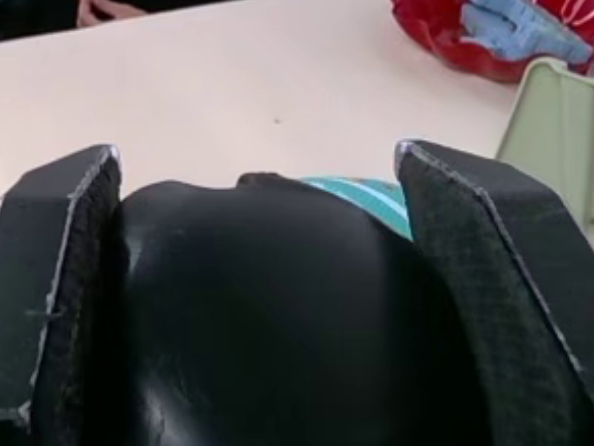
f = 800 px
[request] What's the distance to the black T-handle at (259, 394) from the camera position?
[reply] ~3 inches.
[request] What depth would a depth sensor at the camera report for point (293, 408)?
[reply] ~3 inches.
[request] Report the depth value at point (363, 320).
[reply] ~3 inches.
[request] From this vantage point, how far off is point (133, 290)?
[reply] ~3 inches.
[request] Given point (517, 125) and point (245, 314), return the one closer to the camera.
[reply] Point (245, 314).
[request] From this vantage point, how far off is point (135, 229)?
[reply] ~3 inches.
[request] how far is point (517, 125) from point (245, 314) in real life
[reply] ~21 inches.
